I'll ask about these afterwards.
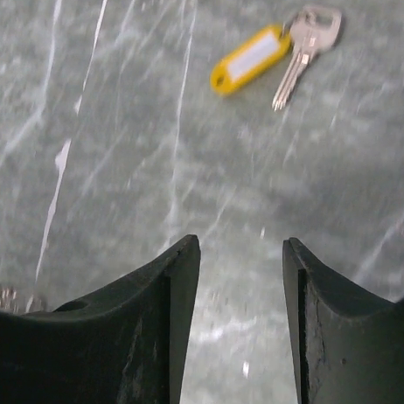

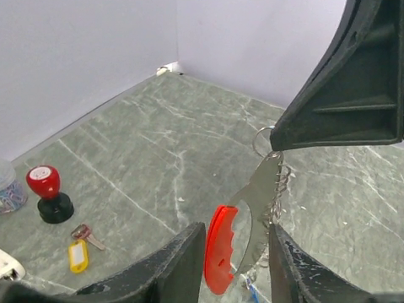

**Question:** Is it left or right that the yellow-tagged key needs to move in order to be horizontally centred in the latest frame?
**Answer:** Right

